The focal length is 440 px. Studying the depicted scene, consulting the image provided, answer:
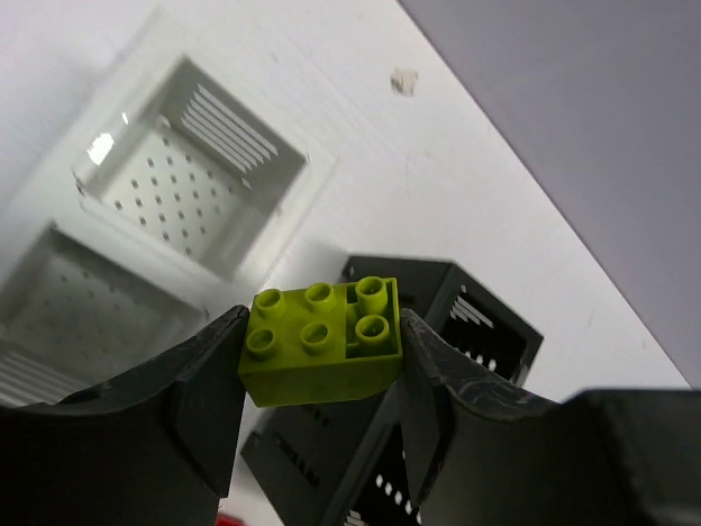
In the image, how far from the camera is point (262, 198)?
26.9 cm

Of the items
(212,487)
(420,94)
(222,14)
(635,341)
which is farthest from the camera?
(635,341)

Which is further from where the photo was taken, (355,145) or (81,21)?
(355,145)

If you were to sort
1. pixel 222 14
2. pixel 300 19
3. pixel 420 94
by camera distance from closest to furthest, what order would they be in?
pixel 222 14 → pixel 300 19 → pixel 420 94

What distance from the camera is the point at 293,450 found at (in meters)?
0.29

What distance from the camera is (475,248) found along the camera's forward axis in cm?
46.0

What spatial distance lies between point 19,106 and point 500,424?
0.34 m

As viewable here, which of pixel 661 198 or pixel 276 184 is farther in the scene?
pixel 661 198

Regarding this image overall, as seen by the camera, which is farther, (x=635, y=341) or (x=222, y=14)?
(x=635, y=341)

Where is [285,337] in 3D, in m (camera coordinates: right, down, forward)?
(-0.019, 0.022, 0.130)

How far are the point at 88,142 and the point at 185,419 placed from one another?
144 millimetres

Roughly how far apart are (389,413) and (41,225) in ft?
0.65

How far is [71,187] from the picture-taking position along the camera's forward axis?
0.18 meters

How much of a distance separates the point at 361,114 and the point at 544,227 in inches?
10.24

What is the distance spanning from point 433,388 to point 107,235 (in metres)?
0.16

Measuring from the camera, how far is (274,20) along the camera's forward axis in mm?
347

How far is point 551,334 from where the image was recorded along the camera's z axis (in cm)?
52.3

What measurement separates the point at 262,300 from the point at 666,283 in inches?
21.69

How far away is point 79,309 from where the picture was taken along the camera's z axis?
0.893 ft

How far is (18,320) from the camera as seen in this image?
0.26 meters

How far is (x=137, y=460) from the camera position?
0.217 ft

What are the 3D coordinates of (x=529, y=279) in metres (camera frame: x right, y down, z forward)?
(0.202, 0.018, 0.501)

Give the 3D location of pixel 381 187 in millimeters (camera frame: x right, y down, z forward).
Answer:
(28, -69, 401)
